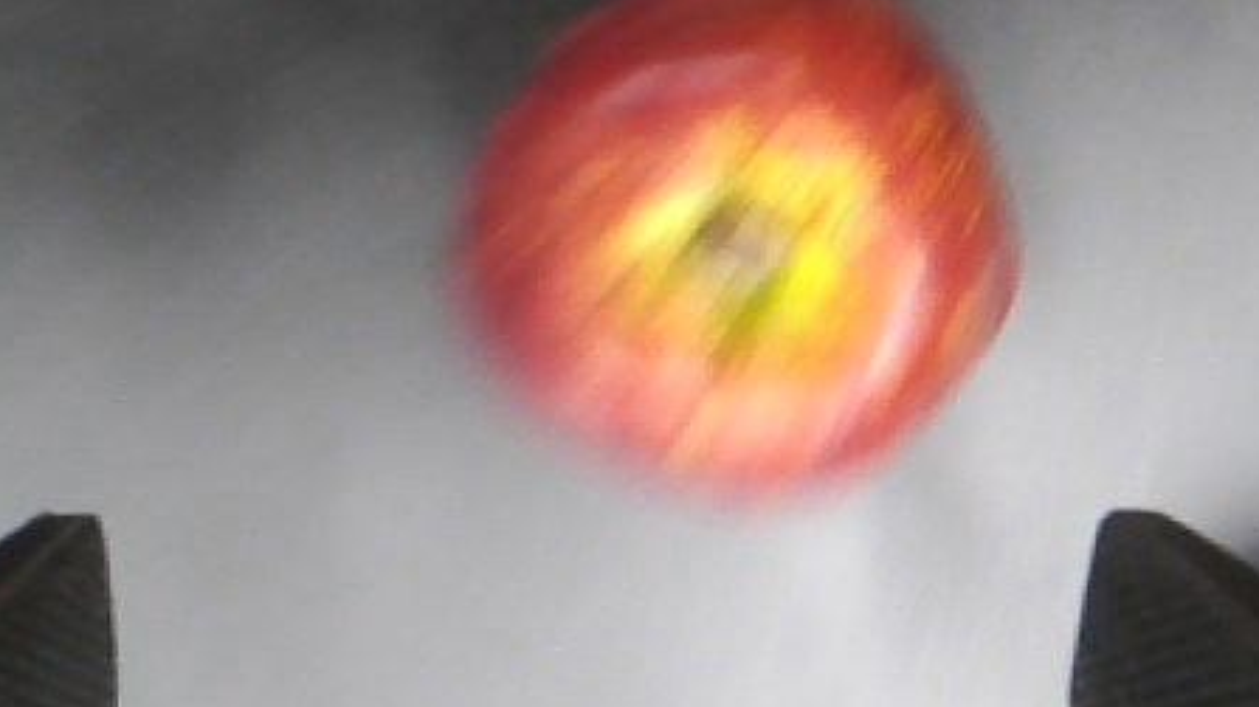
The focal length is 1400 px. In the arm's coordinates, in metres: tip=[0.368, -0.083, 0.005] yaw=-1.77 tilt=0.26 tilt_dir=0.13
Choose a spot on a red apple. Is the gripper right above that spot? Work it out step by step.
Red apple: pixel (742, 263)
Where the gripper would land: (624, 483)
Error right in the image ≈ 0.013 m
Error up in the image ≈ 0.027 m
Image right, in the arm's axes = (cos(yaw), sin(yaw)) = (cos(-1.77), sin(-1.77)) = (-0.198, -0.980)
Image up, in the arm's axes = (-sin(yaw), cos(yaw)) = (0.980, -0.198)
Move = error right * image right + error up * image up = 0.013 * (-0.198, -0.980) + 0.027 * (0.980, -0.198) = (0.024, -0.018) m
Goal = tip + move = (0.368, -0.083) + (0.024, -0.018) = (0.392, -0.101) m
Distance to move = sqrt(0.024^2 + (-0.018)^2) = 0.030 m
Lined up (within 0.02 m)? 0.030 >= 0.02, so no
